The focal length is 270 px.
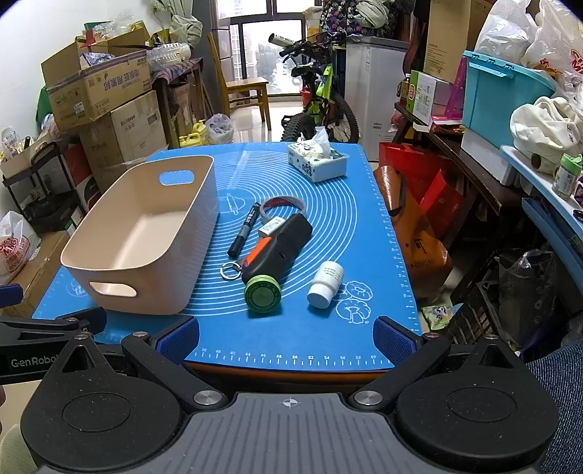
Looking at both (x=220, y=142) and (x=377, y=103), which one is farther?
(x=220, y=142)

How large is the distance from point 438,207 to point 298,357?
839 millimetres

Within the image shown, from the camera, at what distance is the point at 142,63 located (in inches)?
36.94

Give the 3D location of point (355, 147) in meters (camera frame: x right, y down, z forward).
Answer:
(0.196, -0.330, 0.760)

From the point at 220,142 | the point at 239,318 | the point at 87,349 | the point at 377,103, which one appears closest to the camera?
the point at 87,349

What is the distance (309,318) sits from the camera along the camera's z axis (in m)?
0.36

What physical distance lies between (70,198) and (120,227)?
0.93 meters

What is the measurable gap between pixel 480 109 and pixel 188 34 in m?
1.89

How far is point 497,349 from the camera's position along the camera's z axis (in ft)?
0.23

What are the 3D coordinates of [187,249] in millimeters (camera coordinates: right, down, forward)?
(-140, -9, 352)

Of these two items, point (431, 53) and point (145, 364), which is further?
point (431, 53)

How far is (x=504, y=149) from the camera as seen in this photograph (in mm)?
453

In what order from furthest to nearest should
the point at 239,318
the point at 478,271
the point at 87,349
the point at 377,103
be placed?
the point at 377,103 → the point at 478,271 → the point at 239,318 → the point at 87,349

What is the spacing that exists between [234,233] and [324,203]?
0.20 m

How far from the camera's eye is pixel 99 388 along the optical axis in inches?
2.00

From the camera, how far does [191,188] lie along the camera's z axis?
1.725 feet

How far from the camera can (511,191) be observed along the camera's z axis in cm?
58.4

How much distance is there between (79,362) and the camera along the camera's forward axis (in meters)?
0.07

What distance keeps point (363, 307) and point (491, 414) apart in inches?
13.32

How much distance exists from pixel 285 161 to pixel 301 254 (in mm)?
354

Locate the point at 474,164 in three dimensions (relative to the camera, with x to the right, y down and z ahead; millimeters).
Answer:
(588, -293, 692)

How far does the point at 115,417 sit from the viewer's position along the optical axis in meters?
0.04

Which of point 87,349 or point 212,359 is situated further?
point 212,359
